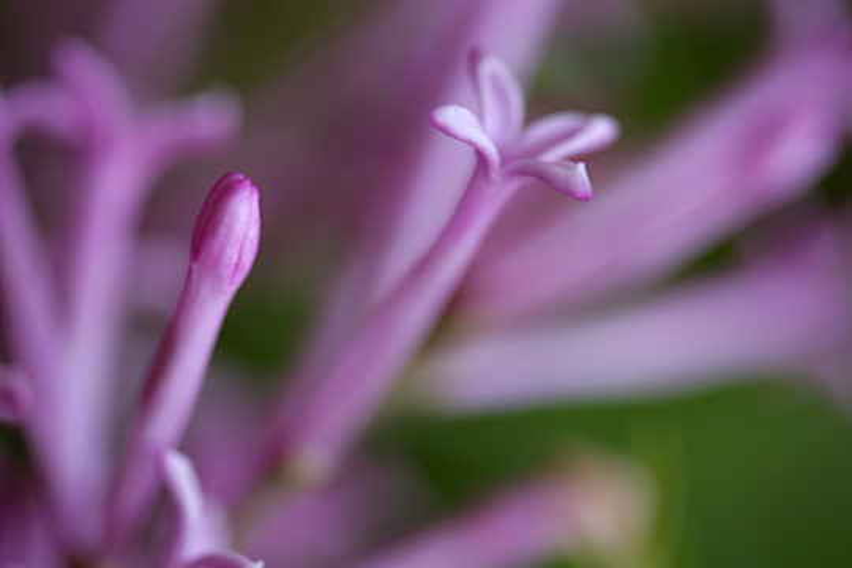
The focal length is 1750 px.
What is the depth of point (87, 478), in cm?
6.1
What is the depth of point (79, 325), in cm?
6.2
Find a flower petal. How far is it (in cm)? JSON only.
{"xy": [497, 97], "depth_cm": 5.1}
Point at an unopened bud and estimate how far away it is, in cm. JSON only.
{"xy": [227, 232], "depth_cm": 4.9}
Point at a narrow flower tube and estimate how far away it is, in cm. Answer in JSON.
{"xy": [437, 270], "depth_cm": 5.4}
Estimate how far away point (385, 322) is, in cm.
5.7
